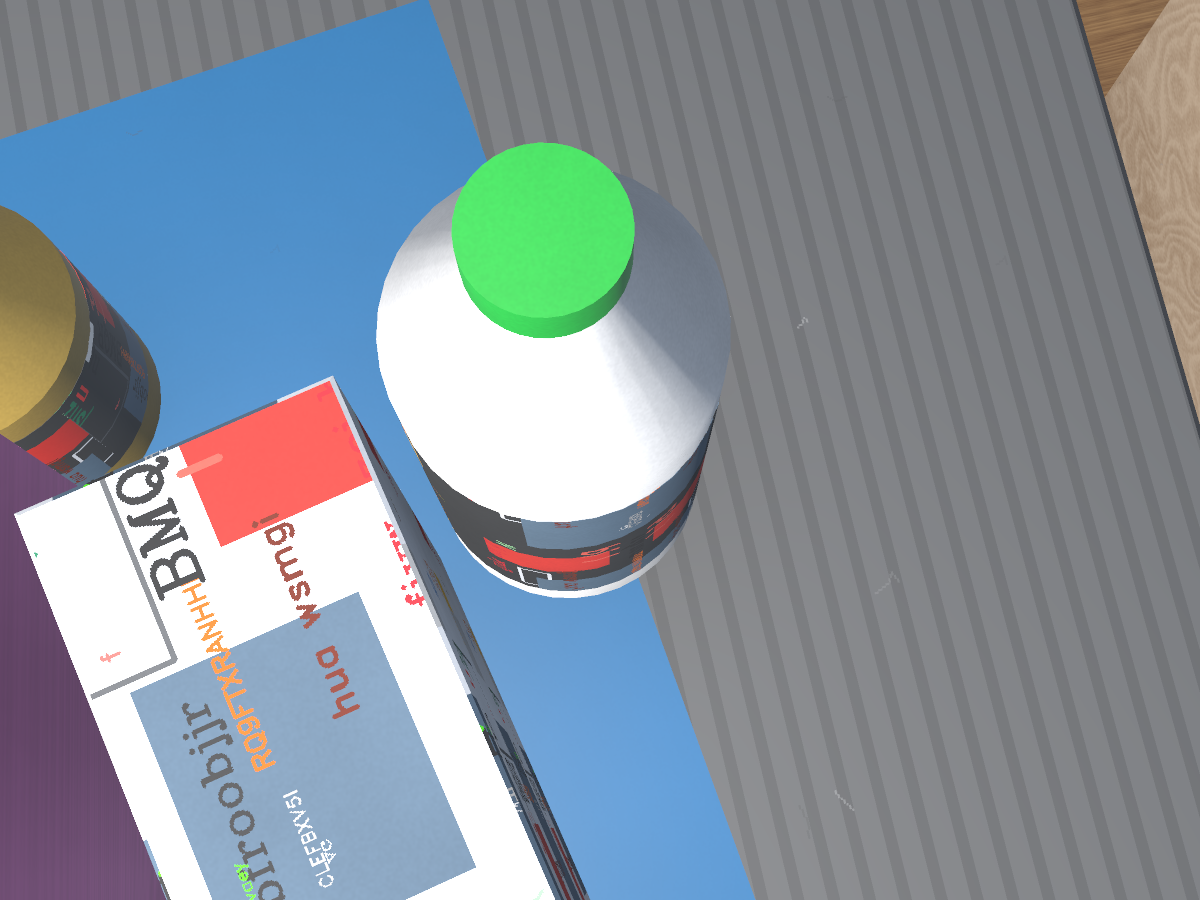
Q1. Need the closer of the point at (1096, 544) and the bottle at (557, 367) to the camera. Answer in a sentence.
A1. The bottle at (557, 367) is closest.

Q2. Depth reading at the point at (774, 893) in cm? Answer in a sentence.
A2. The camera is 49.5 cm from the point at (774, 893).

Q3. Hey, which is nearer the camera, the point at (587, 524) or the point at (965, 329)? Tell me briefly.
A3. The point at (587, 524), by the look of it.

